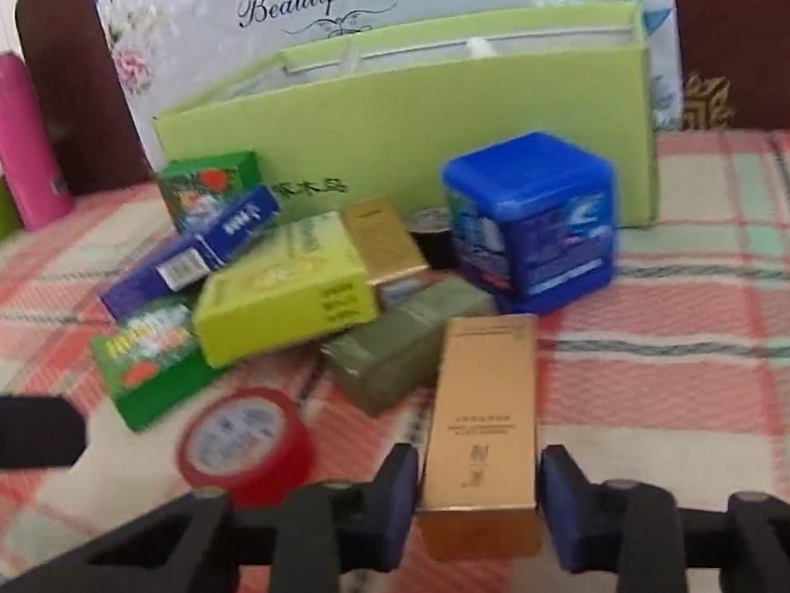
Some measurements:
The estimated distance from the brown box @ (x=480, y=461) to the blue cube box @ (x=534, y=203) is 11.2cm.
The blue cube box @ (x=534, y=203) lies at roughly 21.3cm from the camera.
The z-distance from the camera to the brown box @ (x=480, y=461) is 12.9cm.
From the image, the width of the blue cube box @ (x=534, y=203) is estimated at 6.8cm.
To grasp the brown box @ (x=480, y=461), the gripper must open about 2.4cm.
